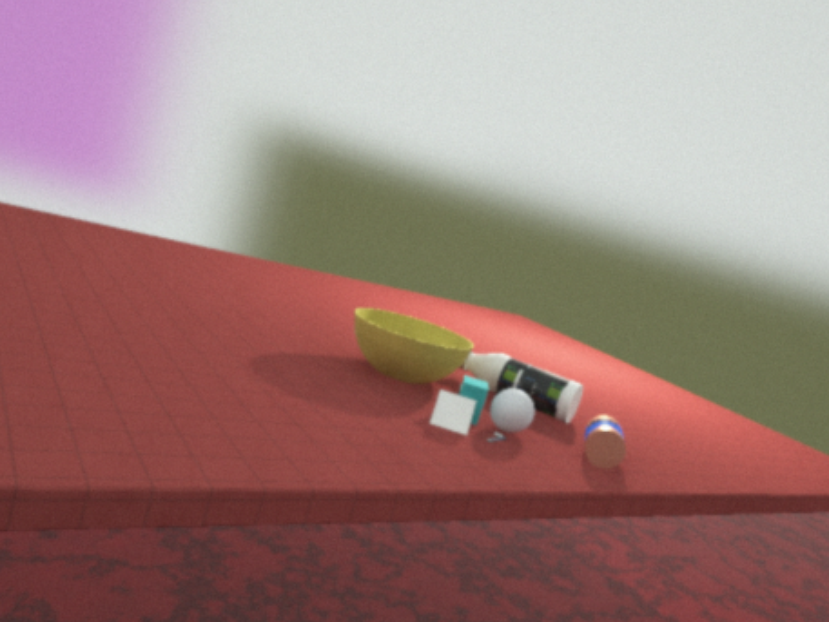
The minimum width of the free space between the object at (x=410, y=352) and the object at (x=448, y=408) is 7.4cm.
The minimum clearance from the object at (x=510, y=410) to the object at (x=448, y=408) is 2.6cm.
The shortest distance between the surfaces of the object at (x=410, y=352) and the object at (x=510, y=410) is 8.6cm.
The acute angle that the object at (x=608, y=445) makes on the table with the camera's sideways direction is 76°.
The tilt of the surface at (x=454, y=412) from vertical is 55°.
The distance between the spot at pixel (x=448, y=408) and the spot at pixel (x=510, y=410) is 7.3cm.
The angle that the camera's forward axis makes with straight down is 82°.
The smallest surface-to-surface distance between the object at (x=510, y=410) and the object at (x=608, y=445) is 6.7cm.
